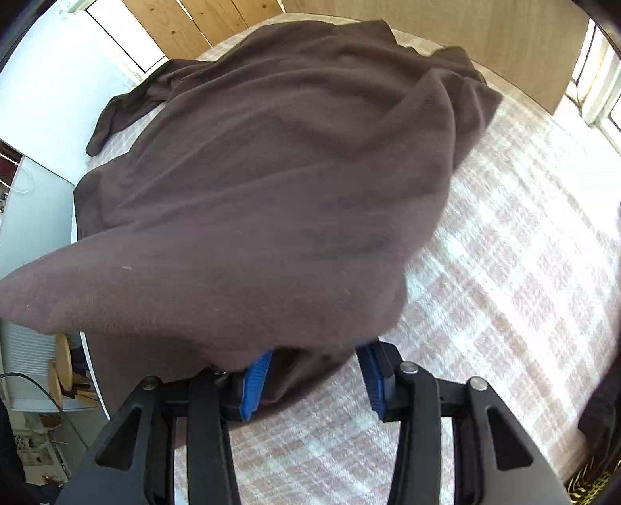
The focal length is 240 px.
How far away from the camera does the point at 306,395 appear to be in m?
0.12

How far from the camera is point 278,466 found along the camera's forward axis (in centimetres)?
11.2

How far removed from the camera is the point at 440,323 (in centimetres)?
11.3

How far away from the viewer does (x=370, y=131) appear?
0.12m

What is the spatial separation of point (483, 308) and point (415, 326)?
42 millimetres

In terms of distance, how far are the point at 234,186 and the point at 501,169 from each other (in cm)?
17.4

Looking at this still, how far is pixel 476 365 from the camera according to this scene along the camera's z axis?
0.324 feet

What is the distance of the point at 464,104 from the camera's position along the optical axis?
10.7 cm

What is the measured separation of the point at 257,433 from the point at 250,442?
1.2 centimetres

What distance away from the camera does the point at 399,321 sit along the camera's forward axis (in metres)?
0.12

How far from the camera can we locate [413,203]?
0.338 ft

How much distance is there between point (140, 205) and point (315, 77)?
0.16m

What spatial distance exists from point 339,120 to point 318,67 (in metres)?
0.07

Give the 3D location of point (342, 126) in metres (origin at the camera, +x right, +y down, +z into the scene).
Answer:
(0.018, -0.072, 0.126)

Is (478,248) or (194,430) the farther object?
(478,248)

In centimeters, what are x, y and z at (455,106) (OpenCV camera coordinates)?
(8.7, -8.9, 10.9)

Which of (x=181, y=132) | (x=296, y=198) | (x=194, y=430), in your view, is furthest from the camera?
(x=181, y=132)

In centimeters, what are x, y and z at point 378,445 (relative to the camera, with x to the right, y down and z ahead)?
(3.7, 10.5, 9.9)

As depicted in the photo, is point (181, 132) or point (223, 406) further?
point (181, 132)

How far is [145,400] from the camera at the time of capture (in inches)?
2.12

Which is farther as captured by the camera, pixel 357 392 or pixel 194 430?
pixel 357 392

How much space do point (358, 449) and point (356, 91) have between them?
216 mm

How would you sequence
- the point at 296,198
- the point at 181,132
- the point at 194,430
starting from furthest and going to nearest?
the point at 181,132 → the point at 296,198 → the point at 194,430
